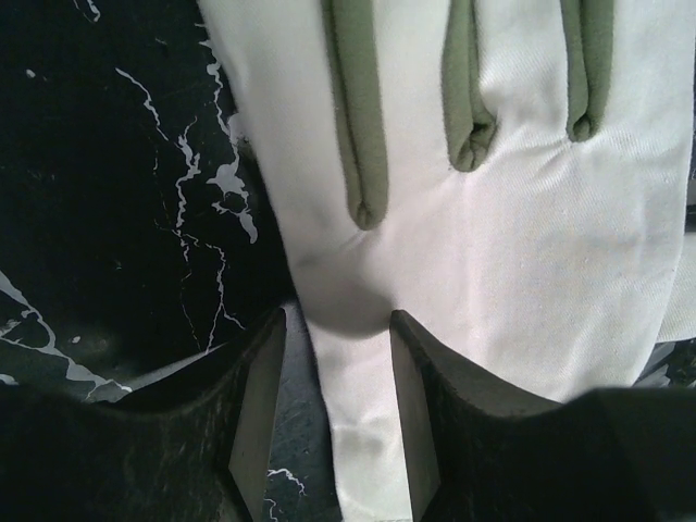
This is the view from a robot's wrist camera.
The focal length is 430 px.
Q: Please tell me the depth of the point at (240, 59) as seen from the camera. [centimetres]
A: 11.1 cm
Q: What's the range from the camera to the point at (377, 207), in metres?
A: 0.143 m
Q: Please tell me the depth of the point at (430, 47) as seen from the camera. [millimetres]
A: 127 mm
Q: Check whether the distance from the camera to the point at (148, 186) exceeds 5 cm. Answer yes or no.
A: yes
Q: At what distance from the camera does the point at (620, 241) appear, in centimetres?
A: 20.1 cm
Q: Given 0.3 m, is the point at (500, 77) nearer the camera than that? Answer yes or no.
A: yes
